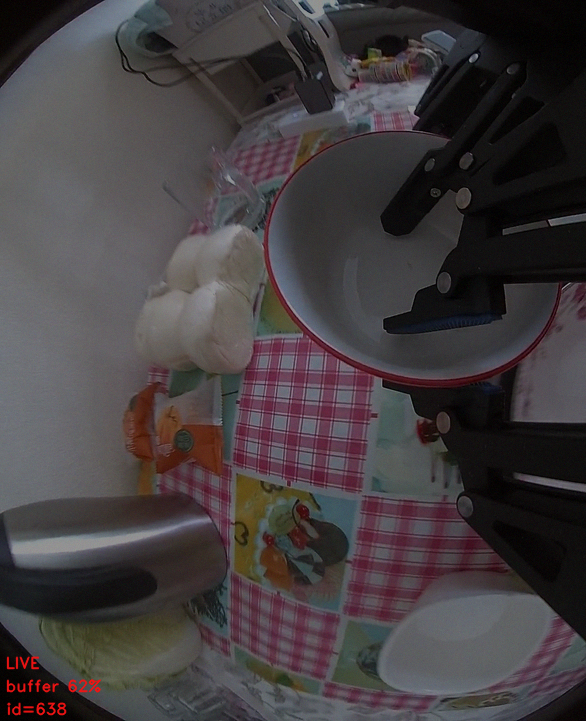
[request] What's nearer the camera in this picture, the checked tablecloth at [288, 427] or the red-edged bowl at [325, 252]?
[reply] The red-edged bowl is closer to the camera.
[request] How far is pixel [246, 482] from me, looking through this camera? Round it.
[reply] Roughly 23 cm from the viewpoint.
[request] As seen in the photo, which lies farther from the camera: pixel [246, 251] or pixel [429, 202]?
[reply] The farther one is pixel [246, 251].
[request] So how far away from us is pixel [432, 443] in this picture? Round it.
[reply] That's 18 cm.
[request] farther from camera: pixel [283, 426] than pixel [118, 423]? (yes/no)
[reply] no
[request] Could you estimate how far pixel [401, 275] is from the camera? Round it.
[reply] Pixel [401, 275] sits about 14 cm away.
